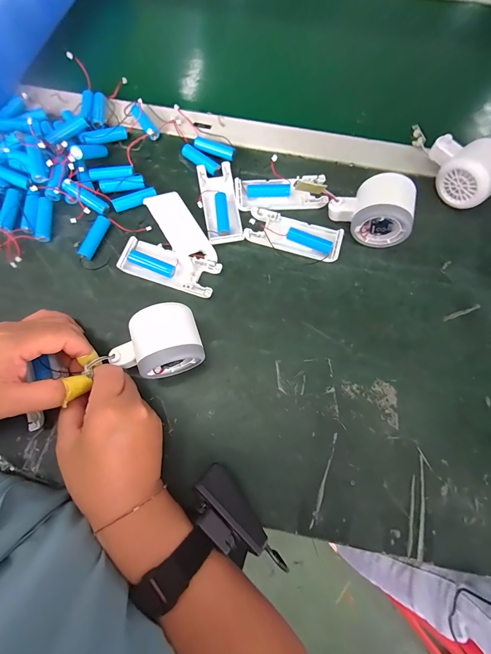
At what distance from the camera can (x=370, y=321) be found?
32.2cm

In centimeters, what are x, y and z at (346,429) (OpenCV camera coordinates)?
(9.6, 9.8, 29.1)

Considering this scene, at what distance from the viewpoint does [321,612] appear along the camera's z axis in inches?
32.25

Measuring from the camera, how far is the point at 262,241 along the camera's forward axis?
0.34m

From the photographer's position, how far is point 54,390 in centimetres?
24.4

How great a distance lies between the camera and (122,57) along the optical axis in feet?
1.69

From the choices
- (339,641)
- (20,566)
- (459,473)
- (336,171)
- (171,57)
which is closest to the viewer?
(20,566)

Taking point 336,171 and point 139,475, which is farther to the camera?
point 336,171

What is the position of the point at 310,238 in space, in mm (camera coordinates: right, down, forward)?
(71, -97, 336)

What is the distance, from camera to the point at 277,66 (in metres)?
0.60

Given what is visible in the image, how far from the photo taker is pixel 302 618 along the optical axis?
0.81m

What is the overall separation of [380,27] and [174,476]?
0.78 metres

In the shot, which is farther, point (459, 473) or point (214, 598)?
point (459, 473)

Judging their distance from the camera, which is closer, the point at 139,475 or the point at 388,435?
the point at 139,475

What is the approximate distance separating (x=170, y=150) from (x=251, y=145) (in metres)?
0.10

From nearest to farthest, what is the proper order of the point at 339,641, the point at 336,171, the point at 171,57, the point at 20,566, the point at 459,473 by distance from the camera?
the point at 20,566, the point at 459,473, the point at 336,171, the point at 171,57, the point at 339,641

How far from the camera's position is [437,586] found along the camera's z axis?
0.52m

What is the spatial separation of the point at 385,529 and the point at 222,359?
20.9cm

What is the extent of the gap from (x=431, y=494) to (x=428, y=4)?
0.74 meters

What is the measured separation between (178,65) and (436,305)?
24.16 inches

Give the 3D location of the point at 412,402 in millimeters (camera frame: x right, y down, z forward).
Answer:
(163, 74, 298)

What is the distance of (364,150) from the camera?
0.38 m

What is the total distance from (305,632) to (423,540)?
814 millimetres
